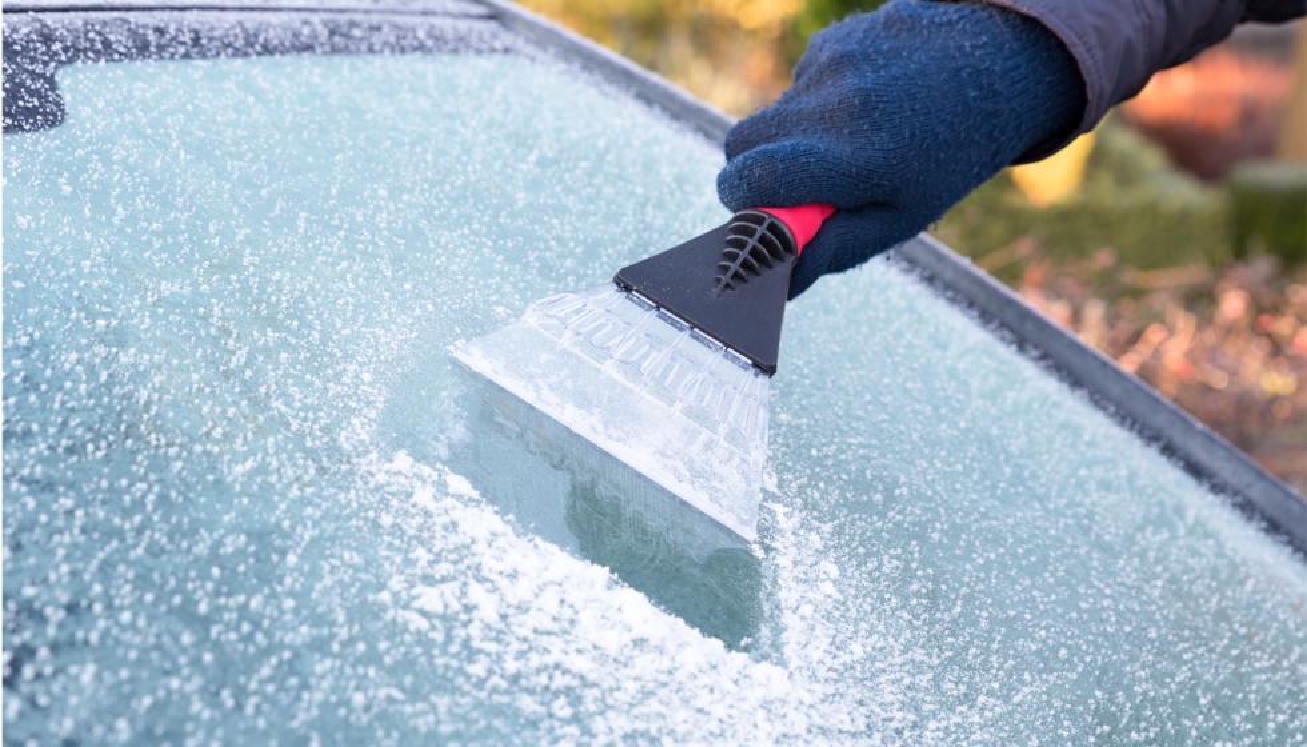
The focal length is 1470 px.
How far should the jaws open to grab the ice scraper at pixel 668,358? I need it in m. My estimate is 0.110 m.
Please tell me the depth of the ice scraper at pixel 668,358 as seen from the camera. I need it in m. Roughly 0.467 m.
